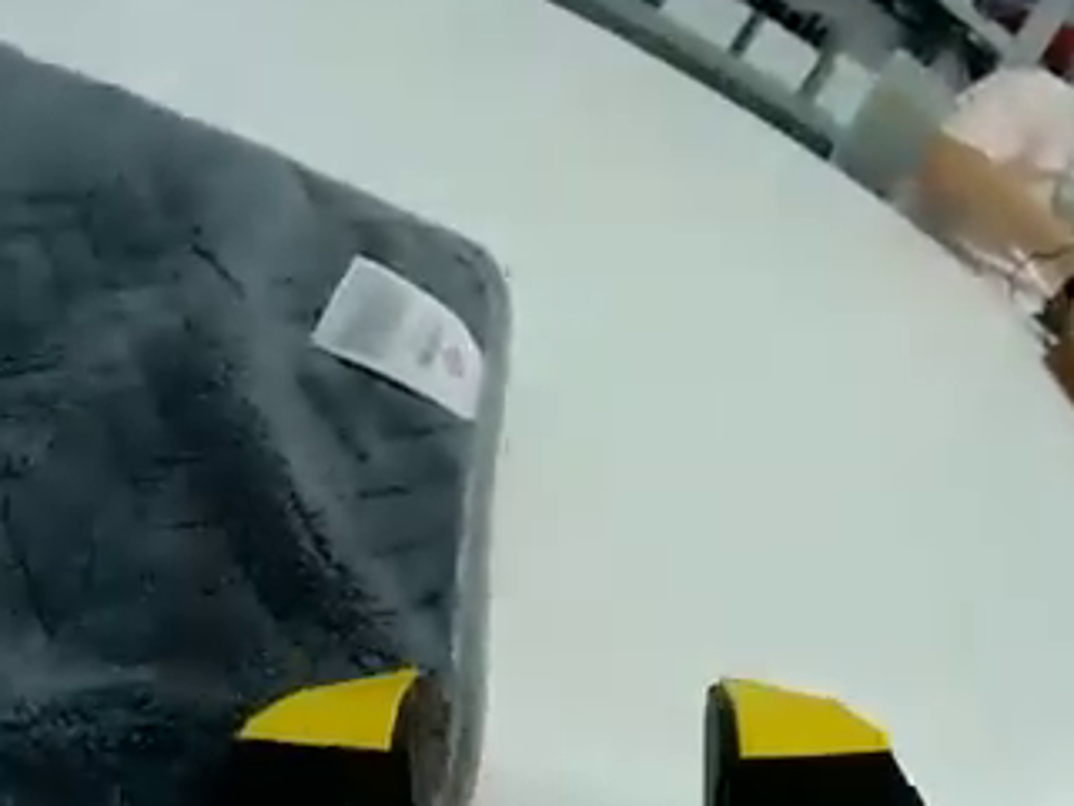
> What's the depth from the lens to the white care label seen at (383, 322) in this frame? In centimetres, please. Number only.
16.1
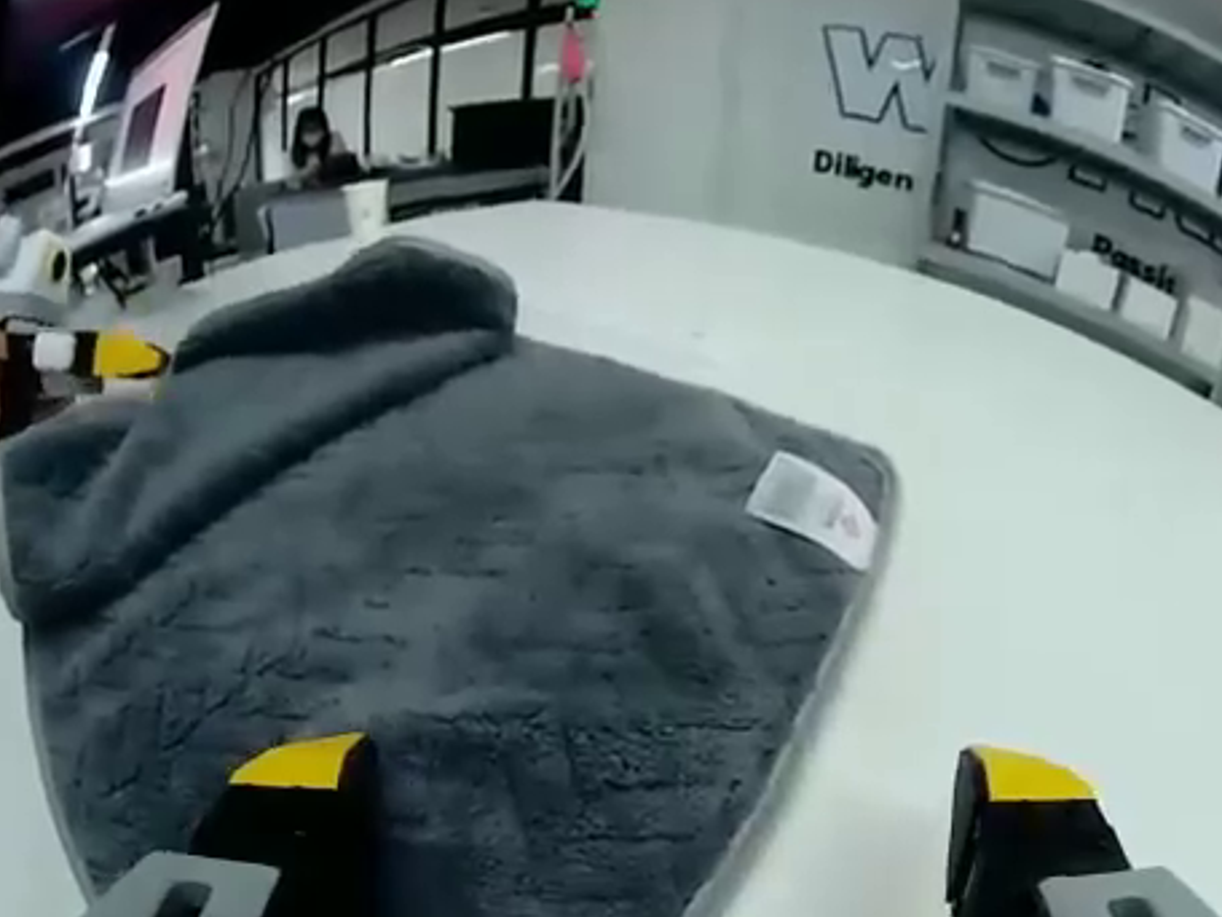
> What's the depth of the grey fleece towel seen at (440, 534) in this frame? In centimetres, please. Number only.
18.7
